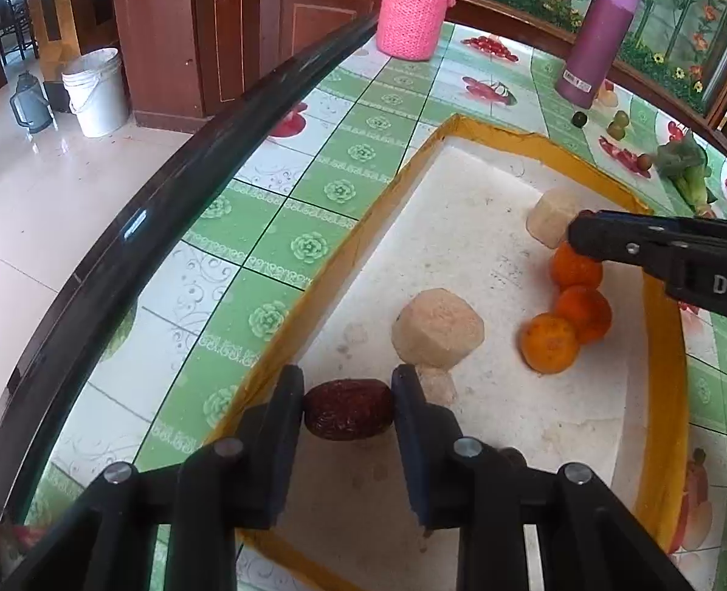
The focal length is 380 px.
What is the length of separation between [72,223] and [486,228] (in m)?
1.440

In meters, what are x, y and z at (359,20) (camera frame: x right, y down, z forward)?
(-0.001, -0.415, 0.454)

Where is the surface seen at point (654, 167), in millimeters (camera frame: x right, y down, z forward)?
(413, -172, 383)

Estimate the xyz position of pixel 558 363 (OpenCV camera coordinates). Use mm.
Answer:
(99, 35, 169)

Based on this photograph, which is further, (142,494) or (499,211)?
(499,211)

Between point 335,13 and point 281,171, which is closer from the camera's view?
point 281,171

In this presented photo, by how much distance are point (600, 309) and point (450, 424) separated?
14.5cm

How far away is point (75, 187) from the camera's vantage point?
1153mm

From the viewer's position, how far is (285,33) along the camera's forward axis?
43.70 inches

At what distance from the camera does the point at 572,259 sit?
203 mm

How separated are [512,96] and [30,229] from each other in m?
1.610

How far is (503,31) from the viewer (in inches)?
36.32

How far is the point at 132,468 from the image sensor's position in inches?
2.65

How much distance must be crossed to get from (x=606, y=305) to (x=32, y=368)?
31.6 centimetres

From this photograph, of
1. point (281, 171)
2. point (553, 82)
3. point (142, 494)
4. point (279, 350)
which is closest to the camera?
point (142, 494)

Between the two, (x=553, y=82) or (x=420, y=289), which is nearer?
(x=420, y=289)

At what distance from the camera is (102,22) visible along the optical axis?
113.5 centimetres

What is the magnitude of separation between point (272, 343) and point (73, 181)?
1646 mm

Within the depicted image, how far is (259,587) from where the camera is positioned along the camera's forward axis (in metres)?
0.112

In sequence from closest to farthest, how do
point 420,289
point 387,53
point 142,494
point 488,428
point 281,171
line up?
point 142,494 < point 488,428 < point 420,289 < point 281,171 < point 387,53

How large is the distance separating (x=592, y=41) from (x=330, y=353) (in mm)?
521

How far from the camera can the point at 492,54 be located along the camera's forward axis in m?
0.471

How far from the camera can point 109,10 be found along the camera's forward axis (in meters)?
1.112
